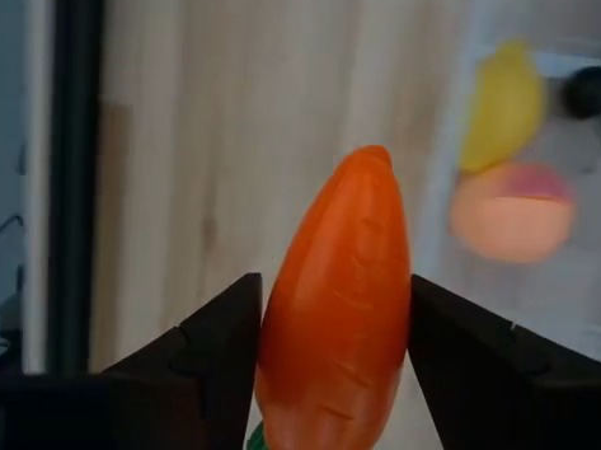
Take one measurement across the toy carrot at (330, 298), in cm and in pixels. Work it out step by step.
True size: about 3.0 cm
Endpoints: (272, 292), (408, 307)
Size in pixels = sqrt((408 - 272)^2 + (307 - 292)^2) = 137 px
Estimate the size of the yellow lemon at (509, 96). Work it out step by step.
True size: about 5.0 cm
Endpoints: (498, 161), (519, 42)
Size in pixels = sqrt((519 - 498)^2 + (161 - 42)^2) = 121 px
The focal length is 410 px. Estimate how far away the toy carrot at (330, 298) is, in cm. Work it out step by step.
Depth = focal length * true size / size in pixels = 410 * 3.0 / 137 = 9.0 cm
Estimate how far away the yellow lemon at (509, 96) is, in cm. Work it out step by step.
Depth = focal length * true size / size in pixels = 410 * 5.0 / 121 = 16.9 cm
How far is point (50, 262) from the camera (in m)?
0.215
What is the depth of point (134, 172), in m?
0.214
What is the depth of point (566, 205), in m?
0.179
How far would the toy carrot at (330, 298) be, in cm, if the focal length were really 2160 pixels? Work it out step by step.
Depth = focal length * true size / size in pixels = 2160 * 3.0 / 137 = 47.3 cm
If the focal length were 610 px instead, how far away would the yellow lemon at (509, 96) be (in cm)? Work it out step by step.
Depth = focal length * true size / size in pixels = 610 * 5.0 / 121 = 25.2 cm
